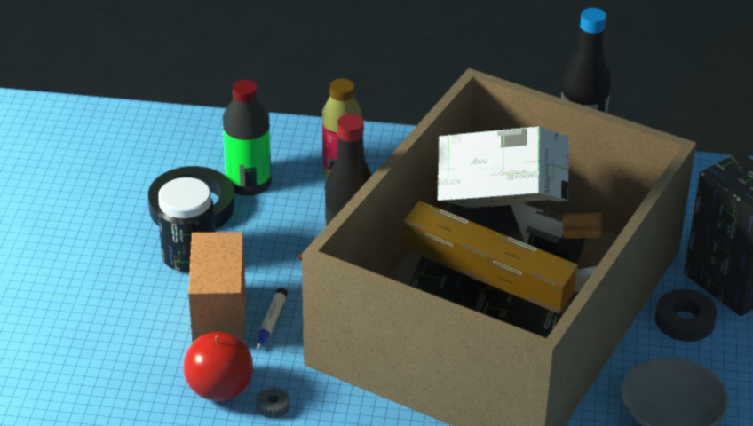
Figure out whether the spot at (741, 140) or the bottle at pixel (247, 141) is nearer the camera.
bottle at pixel (247, 141)
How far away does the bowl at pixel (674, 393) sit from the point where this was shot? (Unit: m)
2.05
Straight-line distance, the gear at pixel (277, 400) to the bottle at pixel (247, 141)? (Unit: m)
0.38
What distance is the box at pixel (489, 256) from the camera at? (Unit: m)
2.03
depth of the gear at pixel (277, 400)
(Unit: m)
2.04
